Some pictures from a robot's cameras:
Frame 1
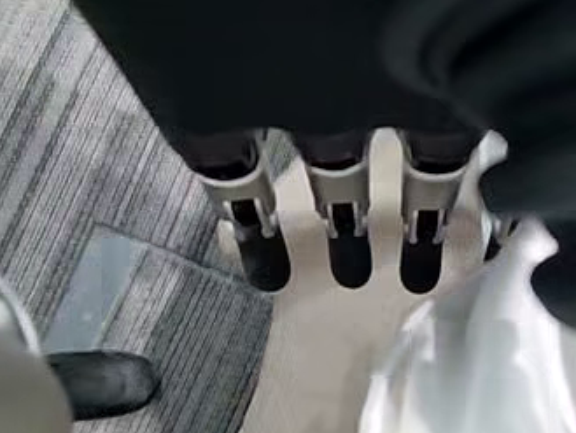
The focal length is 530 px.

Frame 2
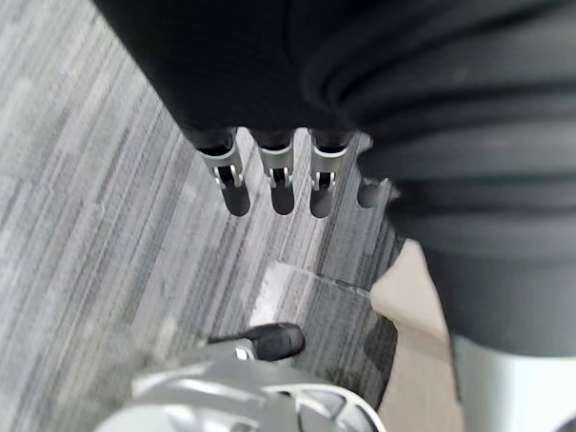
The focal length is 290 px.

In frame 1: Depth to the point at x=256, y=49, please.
8.2cm
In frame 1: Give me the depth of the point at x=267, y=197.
14.5cm
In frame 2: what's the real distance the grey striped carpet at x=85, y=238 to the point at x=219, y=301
25.9cm
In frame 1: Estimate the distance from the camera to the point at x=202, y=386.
55.2cm
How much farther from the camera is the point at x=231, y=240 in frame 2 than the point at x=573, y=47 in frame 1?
49.4cm
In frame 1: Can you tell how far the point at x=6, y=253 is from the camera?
54.9cm
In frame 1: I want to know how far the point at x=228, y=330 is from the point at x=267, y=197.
44.5cm
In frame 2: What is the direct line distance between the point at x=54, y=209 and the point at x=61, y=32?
32.3cm
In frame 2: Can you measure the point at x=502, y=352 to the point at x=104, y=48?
70.8cm
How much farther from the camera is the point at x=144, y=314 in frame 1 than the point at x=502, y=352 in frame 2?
49.4cm
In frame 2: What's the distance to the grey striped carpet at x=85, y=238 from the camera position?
51.1cm
